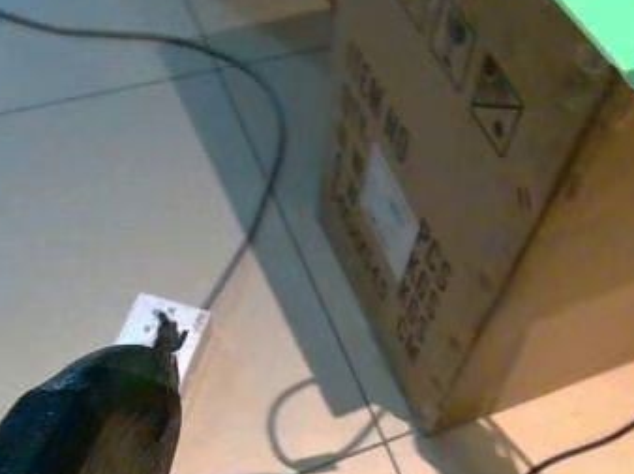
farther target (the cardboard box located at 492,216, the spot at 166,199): The spot at 166,199.
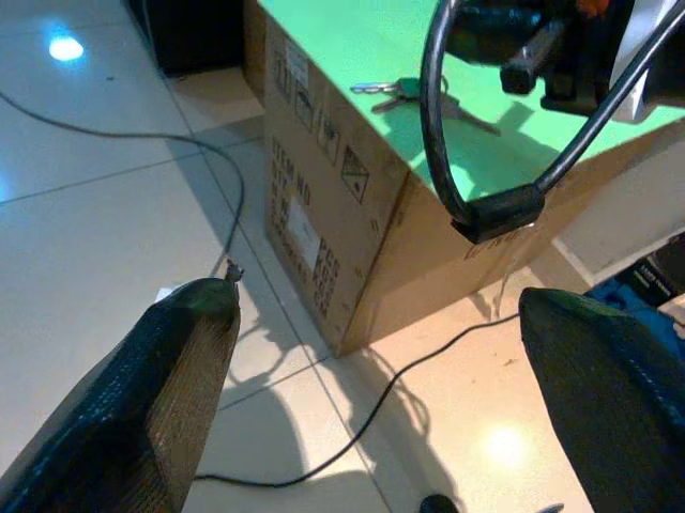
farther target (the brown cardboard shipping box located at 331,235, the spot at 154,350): The brown cardboard shipping box located at 331,235.
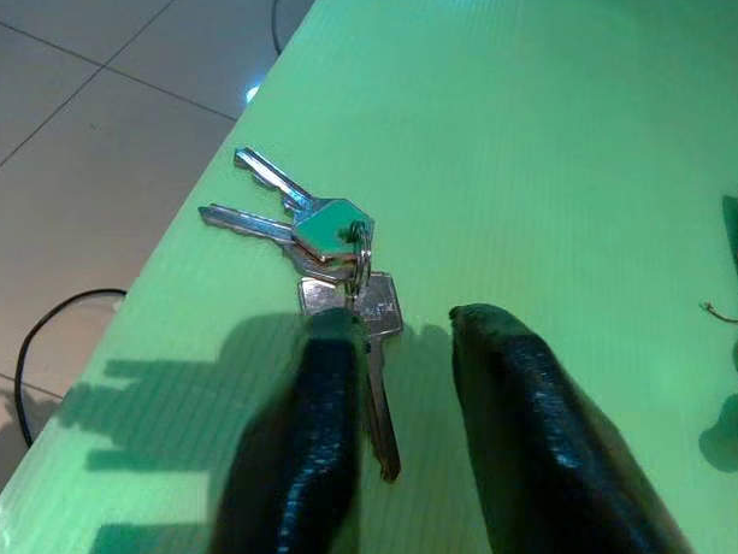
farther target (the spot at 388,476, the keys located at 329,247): The keys located at 329,247.
